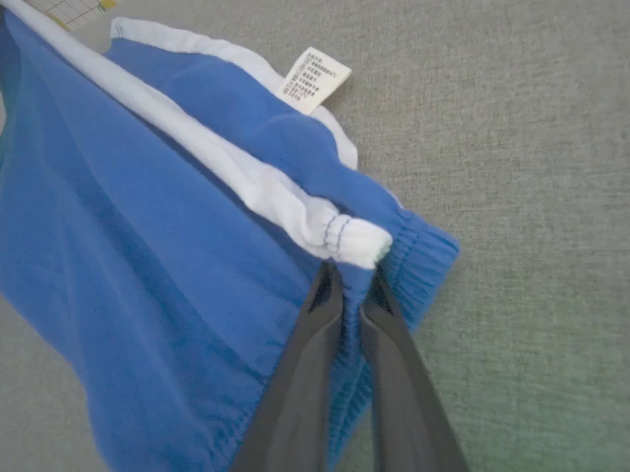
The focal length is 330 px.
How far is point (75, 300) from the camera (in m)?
0.15
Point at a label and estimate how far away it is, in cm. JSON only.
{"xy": [312, 78], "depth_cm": 13.5}
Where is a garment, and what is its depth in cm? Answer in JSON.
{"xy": [114, 229], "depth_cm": 14.7}
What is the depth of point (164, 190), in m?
0.14
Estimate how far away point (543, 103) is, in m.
0.11
